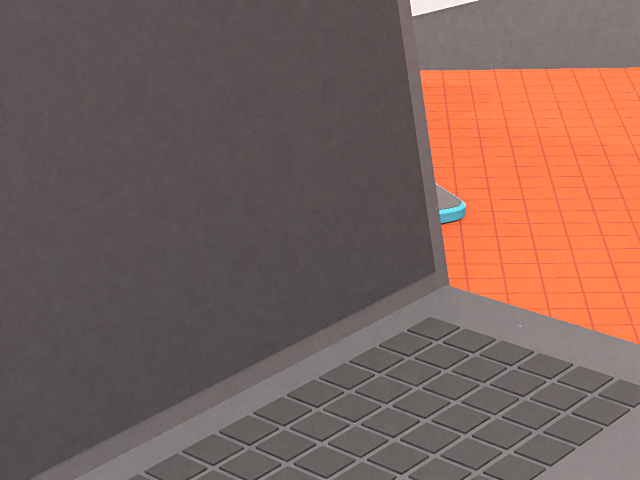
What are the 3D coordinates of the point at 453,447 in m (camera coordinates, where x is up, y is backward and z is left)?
(-0.076, -0.582, -0.049)

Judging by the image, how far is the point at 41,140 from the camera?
0.548 m

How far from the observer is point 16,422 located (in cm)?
54.9

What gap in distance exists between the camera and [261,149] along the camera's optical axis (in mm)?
628

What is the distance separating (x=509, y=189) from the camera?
87.0 centimetres

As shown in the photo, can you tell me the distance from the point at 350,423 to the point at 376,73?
0.520ft

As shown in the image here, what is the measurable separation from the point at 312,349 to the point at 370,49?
5.08 inches

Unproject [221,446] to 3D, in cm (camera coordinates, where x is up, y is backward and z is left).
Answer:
(-7.6, -58.7, 3.6)

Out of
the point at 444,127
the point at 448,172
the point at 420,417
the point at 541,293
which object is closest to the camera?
the point at 420,417

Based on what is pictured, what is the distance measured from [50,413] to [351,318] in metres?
0.161

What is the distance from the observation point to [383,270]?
68.8cm

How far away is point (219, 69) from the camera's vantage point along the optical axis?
0.608 m

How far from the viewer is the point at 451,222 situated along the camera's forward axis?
82.6cm

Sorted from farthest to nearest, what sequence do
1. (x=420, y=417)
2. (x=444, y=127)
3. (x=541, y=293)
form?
1. (x=444, y=127)
2. (x=541, y=293)
3. (x=420, y=417)

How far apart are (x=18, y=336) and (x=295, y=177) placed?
0.147 m

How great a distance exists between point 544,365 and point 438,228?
0.099 m

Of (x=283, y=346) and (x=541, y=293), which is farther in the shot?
(x=541, y=293)

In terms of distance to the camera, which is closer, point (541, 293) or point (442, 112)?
point (541, 293)

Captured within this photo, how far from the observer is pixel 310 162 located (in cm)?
64.9

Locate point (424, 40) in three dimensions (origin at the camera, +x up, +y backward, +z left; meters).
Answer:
(0.513, -4.078, -0.269)

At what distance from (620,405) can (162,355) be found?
177 millimetres

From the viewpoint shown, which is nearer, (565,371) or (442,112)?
(565,371)

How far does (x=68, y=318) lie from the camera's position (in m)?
0.562
